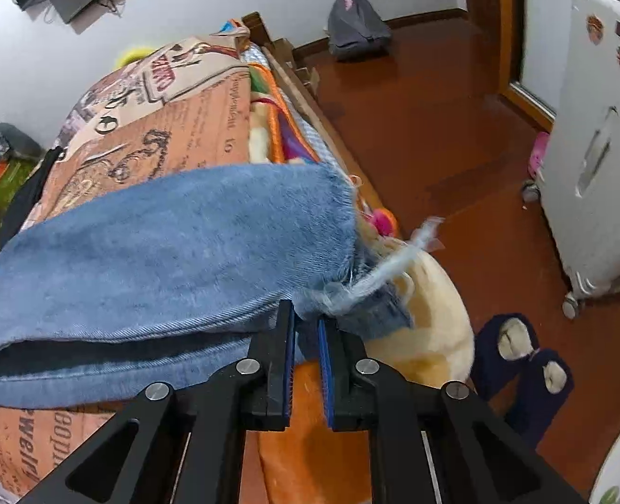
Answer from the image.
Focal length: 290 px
The camera is separated from point (252, 43) by seven hundred twenty-eight millimetres.
The grey backpack at (358, 22) sits one thousand one hundred three millimetres from the camera.
Between point (148, 353) and point (273, 143), the one more in the foreground is point (148, 353).
Taking depth into account, the grey backpack at (358, 22) and point (252, 43) are seven hundred forty-six millimetres apart.
The direct distance between point (148, 353) and point (503, 38) works out to one thousand two hundred ten millimetres.
Point (545, 160) lies at roughly five hundred twenty-four millimetres from the camera.
The distance of point (273, 143) from point (510, 270) is about six hundred fifty-nine millimetres.
Point (543, 242) is at a depth of six hundred three millimetres.
